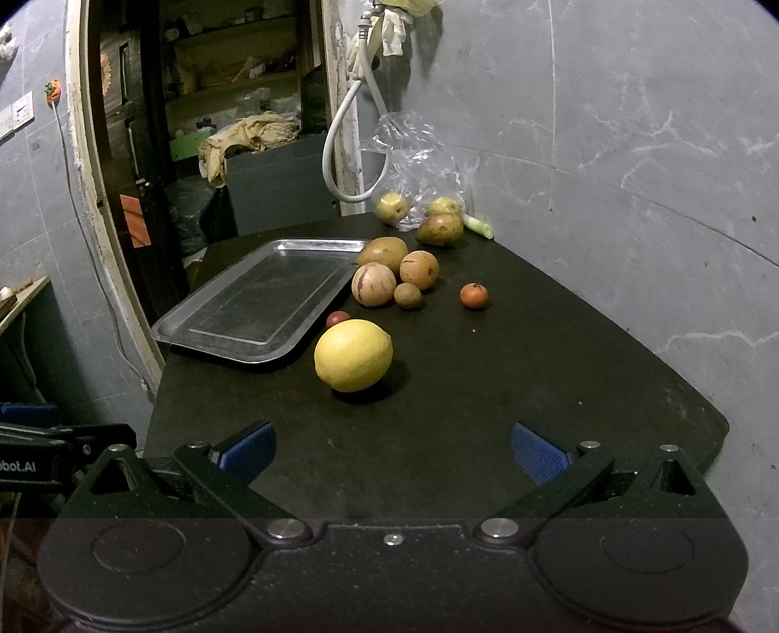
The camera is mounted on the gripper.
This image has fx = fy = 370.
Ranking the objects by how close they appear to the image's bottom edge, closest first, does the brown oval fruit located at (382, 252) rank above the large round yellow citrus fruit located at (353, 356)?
no
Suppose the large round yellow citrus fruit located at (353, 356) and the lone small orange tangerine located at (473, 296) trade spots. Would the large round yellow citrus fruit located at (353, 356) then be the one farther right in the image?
yes
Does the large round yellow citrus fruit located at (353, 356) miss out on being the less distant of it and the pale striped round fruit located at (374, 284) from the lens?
no
